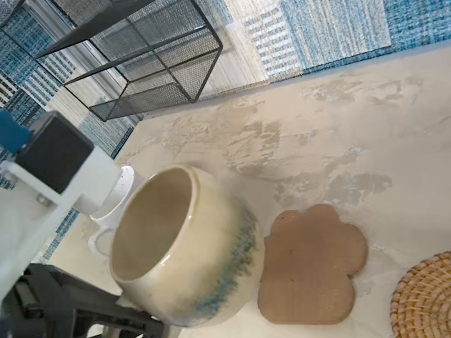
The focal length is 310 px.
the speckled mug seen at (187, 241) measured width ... 11.0 centimeters.
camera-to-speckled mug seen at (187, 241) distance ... 17.5 centimeters.
